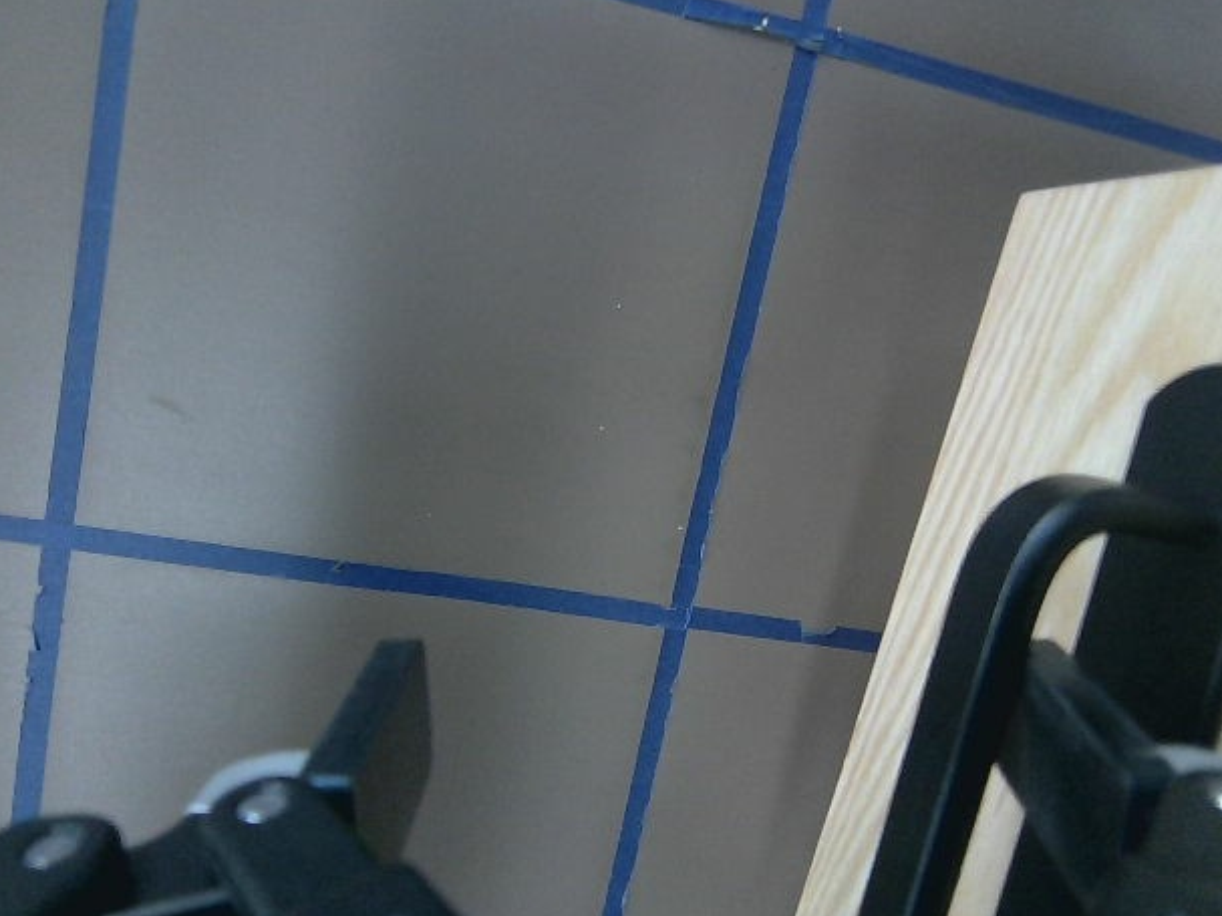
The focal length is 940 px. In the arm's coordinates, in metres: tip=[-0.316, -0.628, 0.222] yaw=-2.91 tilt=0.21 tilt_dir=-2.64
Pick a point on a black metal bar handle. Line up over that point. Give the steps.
Black metal bar handle: at (967, 705)
Where the gripper would land: (573, 456)
Offset right in the picture ≈ 0.028 m
Offset up in the picture ≈ 0.005 m (as if seen from straight overhead; perspective puts the point's pixel below the landing spot)
Picture right, in the arm's axes = (cos(yaw), sin(yaw)) = (cos(-2.91), sin(-2.91)) = (-0.973, -0.230)
Picture up, in the arm's axes = (-sin(yaw), cos(yaw)) = (0.230, -0.973)
Move = offset right · picture right + offset up · picture up = 0.028 · (-0.973, -0.230) + 0.005 · (0.230, -0.973) = (-0.026, -0.011) m
Goal = tip + move = (-0.316, -0.628) + (-0.026, -0.011) = (-0.342, -0.639) m
Length of the move = √((-0.026)² + (-0.011)²) = 0.028 m
Already lined up (within 0.02 m)? 0.028 ≥ 0.02, so no
